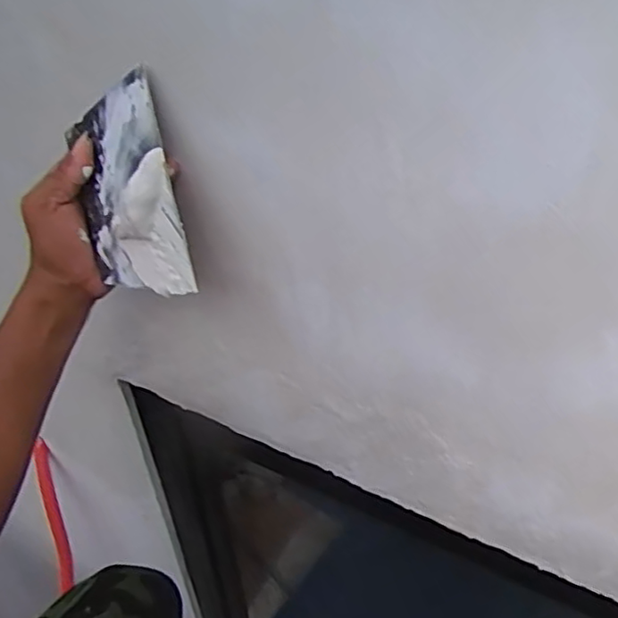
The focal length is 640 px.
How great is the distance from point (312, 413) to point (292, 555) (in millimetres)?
2120

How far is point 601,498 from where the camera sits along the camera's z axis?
43.1cm

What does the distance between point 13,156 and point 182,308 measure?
214mm

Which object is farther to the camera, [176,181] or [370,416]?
[370,416]

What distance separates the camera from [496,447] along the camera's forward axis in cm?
45.4

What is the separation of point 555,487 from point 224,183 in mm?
317

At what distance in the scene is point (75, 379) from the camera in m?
0.724

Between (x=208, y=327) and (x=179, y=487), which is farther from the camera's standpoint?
(x=179, y=487)

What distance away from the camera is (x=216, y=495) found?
2064mm

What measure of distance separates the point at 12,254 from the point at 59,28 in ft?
1.356

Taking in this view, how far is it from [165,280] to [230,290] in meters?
0.106

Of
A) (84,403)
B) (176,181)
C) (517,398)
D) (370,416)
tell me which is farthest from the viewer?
(84,403)

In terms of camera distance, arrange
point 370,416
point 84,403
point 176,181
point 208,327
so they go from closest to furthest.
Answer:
1. point 176,181
2. point 370,416
3. point 208,327
4. point 84,403

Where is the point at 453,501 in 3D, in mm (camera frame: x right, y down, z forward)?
(119, 158, 524)

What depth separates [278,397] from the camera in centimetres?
56.3

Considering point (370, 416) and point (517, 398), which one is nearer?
point (517, 398)

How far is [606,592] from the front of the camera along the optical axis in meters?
0.486

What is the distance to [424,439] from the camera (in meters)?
0.490

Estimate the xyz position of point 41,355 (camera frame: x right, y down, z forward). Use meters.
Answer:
(-0.203, 0.036, 0.483)

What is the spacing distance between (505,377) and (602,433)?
0.067 m

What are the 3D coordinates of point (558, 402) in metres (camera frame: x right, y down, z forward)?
(0.158, 0.059, 0.403)

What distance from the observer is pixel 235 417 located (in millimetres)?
613

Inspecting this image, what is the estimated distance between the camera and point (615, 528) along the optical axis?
43.9 centimetres
